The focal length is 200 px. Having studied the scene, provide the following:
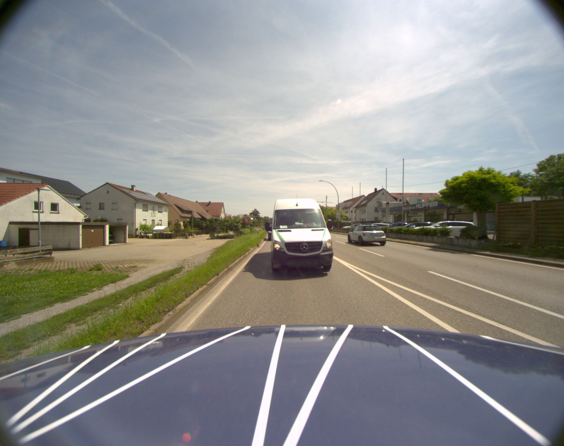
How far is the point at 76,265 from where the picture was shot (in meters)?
11.0

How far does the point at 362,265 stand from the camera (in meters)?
7.76

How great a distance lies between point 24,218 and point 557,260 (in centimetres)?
3645

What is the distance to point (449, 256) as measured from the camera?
29.8ft

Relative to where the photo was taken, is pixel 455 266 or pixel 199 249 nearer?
pixel 455 266

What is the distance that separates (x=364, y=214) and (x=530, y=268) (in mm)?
56364

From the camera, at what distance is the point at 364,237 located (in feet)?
41.7

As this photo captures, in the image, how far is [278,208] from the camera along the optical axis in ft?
24.3

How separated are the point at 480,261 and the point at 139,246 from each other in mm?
27103

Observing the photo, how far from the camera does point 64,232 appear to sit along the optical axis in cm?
1843

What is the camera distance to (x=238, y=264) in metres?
7.76

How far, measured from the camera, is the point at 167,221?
146 feet

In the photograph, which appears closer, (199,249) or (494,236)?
(494,236)

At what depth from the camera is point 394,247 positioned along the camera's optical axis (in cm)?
1267

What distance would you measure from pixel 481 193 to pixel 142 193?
4967 cm

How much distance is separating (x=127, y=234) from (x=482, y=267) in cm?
3111

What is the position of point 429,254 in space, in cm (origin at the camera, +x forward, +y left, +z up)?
(1002, -752, -158)

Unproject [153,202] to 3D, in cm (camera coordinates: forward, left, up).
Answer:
(3834, 2460, 387)

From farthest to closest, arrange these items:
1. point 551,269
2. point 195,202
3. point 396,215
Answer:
point 195,202 → point 396,215 → point 551,269

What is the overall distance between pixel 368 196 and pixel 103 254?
66.4 m

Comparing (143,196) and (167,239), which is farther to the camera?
(143,196)

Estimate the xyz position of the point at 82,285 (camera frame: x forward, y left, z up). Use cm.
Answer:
(671, 669, -211)

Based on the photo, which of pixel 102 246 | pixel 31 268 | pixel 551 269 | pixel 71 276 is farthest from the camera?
pixel 102 246
